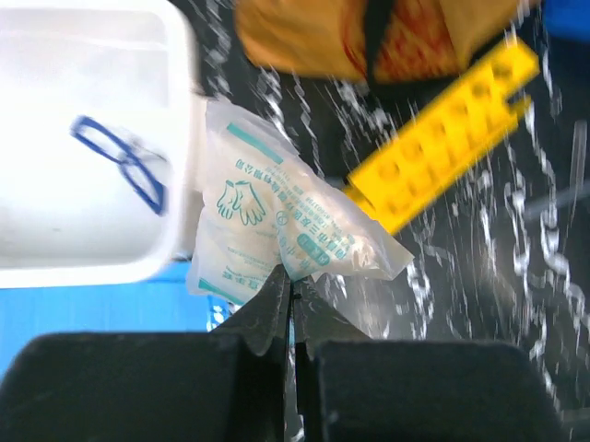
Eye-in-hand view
front-most of point x=340, y=264, point x=94, y=180: point x=340, y=264
point x=496, y=214 z-depth: 0.439 meters
true distance point x=518, y=87 to point x=574, y=97: 0.073 meters
distance point x=94, y=180 to point x=312, y=322: 0.444 meters
